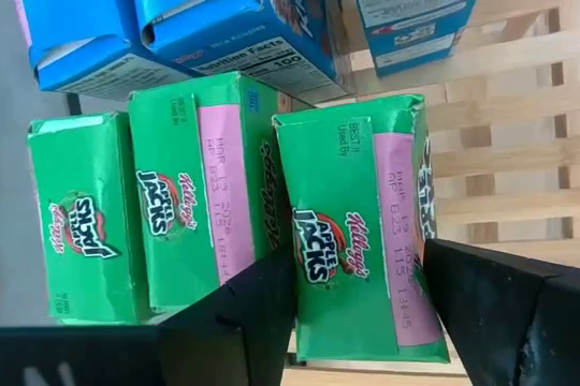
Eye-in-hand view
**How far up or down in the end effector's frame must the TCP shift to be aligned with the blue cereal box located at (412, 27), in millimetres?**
It's 70mm up in the gripper's frame.

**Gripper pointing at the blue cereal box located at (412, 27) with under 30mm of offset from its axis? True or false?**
False.

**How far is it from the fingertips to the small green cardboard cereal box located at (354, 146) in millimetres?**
I estimate 38mm.

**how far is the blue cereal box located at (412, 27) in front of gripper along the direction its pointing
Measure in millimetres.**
Approx. 45mm.

